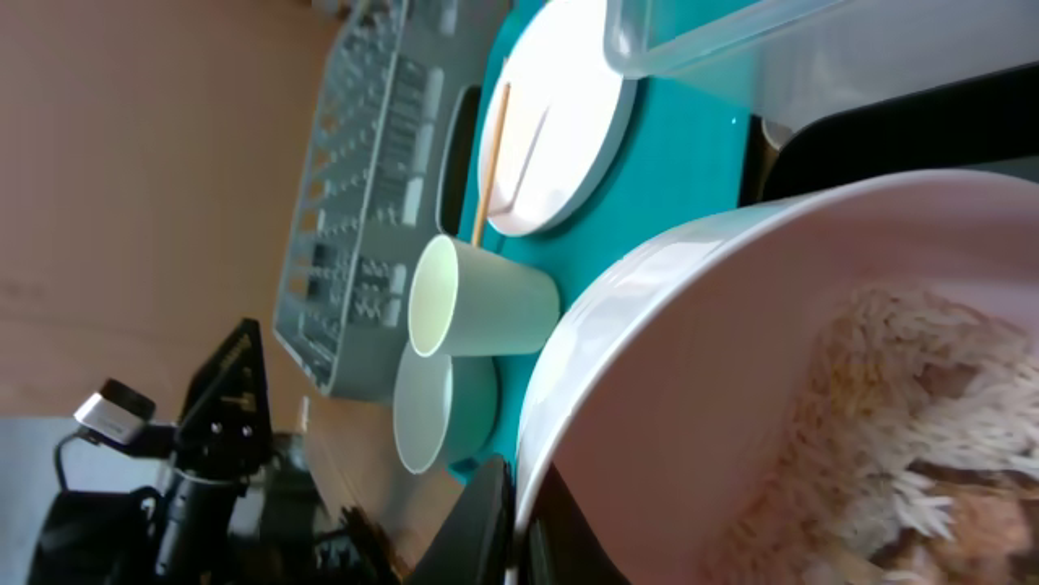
In this shot, the vertical image direction of the cup at (x=484, y=299) with respect to the chopstick at (x=507, y=90) is down.
Vertical direction of the white plate at (x=572, y=96) from the cup at (x=484, y=299) in the frame: up
